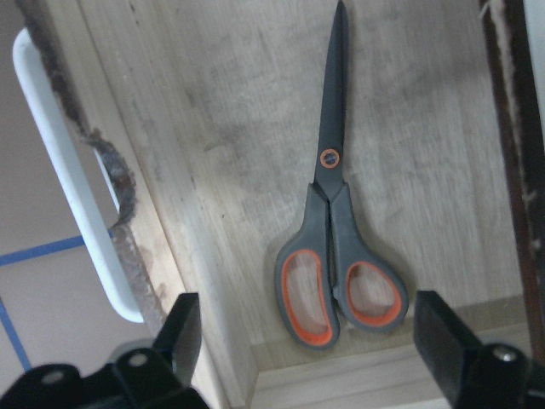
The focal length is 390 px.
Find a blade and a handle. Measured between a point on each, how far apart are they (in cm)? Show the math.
Blade: at (334, 100), depth ~ 21.8 cm
Handle: at (307, 247), depth ~ 23.3 cm
Gap in the image plane ~ 8.4 cm
Depth gap = 23.3 - 21.8 = 1.5 cm
Total distance = sqrt(gap in the image plane**2 + depth gap**2) = sqrt(8.4**2 + 1.5**2) = 8.5 cm
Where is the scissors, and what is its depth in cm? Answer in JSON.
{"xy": [328, 239], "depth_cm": 23.1}
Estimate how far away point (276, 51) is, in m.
0.221
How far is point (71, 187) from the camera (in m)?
0.216
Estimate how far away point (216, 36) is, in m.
0.223
